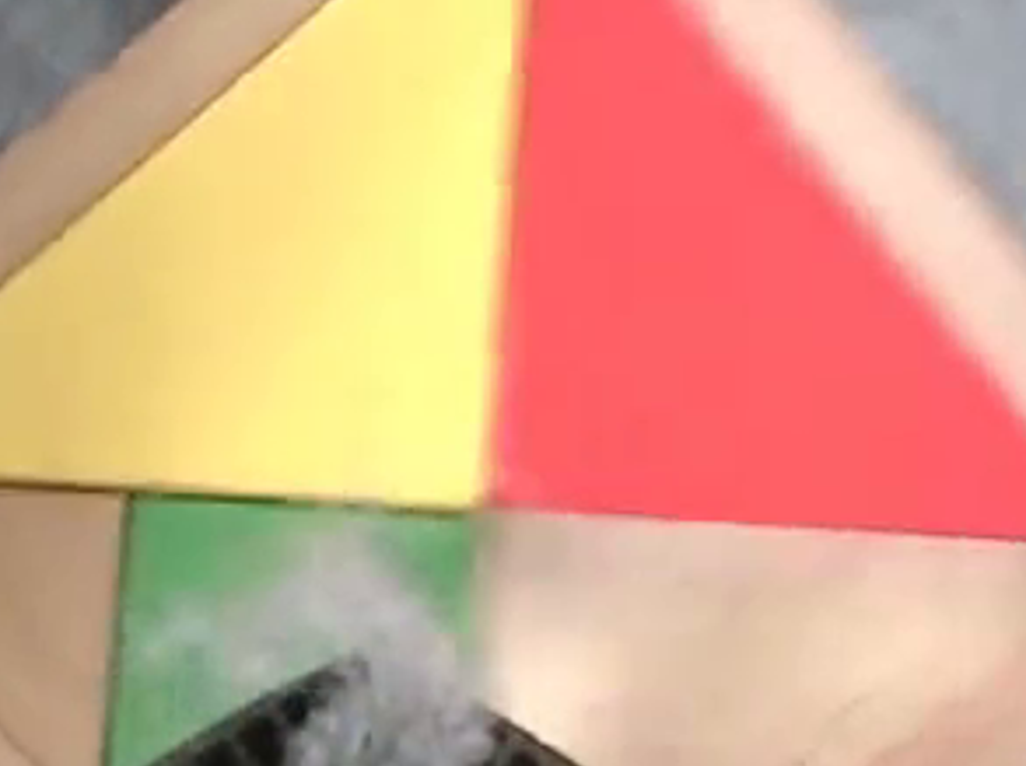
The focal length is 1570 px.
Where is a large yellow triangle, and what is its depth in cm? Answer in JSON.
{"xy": [264, 323], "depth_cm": 16.3}
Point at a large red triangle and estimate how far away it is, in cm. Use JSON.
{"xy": [723, 358], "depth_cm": 16.8}
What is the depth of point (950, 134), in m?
0.175
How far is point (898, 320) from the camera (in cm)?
16.9
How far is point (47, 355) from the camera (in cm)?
16.2
